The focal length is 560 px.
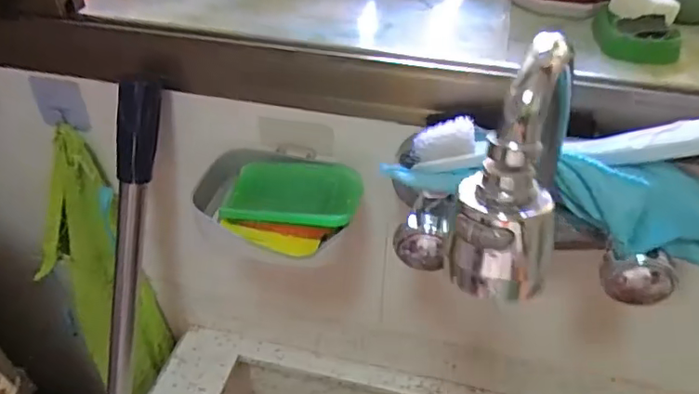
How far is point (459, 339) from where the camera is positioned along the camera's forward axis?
606mm

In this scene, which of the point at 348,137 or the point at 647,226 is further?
the point at 348,137

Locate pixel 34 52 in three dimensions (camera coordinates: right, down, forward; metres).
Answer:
(-0.298, -0.137, 0.527)

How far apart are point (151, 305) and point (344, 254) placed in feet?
0.960

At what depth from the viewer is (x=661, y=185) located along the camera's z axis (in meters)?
0.378

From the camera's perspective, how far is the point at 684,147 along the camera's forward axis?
368 mm

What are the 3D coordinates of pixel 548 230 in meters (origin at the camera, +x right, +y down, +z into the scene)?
(0.094, 0.016, 0.264)

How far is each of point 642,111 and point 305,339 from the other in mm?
432

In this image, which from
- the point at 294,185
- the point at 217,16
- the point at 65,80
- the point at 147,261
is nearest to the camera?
the point at 294,185

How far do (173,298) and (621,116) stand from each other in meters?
0.537

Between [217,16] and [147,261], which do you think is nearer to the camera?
[217,16]

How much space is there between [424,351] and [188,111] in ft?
1.189

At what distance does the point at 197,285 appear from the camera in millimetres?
656

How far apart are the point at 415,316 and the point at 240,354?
0.745 feet

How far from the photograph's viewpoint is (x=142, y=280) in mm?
677

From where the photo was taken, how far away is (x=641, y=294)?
14.98 inches

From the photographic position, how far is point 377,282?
581 mm

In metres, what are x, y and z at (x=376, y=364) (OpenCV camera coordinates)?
(0.032, 0.196, 0.650)

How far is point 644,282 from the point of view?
377 millimetres

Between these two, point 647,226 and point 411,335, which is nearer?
point 647,226

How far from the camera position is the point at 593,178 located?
0.367 meters

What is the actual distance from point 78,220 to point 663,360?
2.074 ft

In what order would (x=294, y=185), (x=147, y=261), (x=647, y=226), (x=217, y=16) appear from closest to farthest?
(x=647, y=226), (x=294, y=185), (x=217, y=16), (x=147, y=261)
